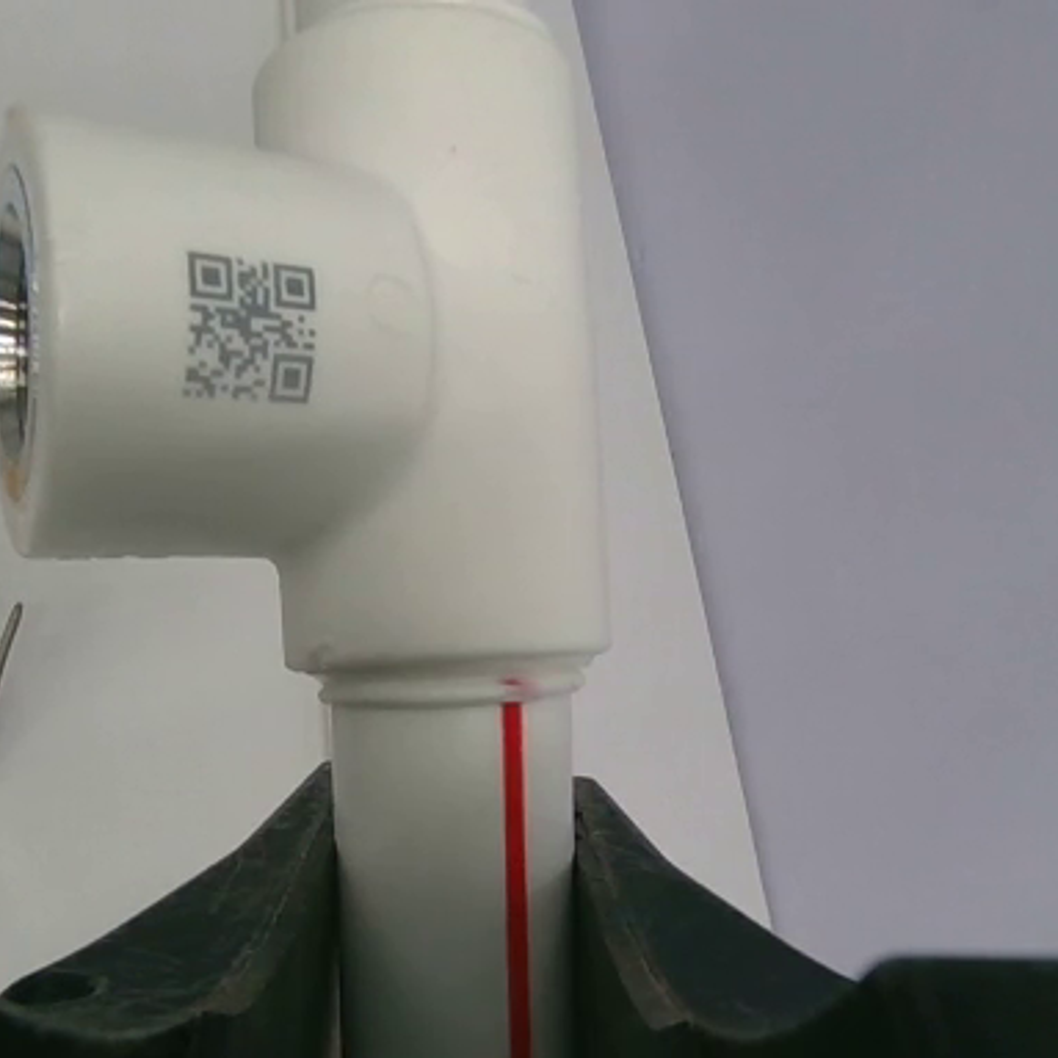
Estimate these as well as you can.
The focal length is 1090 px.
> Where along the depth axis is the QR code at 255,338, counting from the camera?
The distance from the camera to the QR code at 255,338 is 8.6 cm.
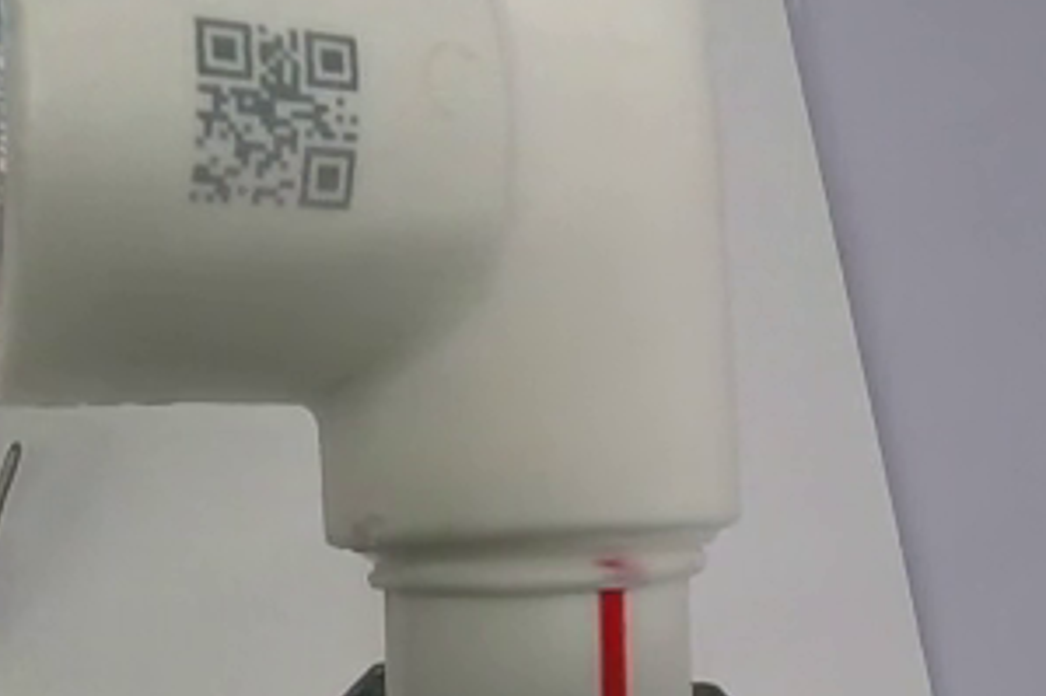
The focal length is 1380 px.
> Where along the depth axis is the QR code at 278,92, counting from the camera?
The distance from the camera to the QR code at 278,92 is 8.4 cm.
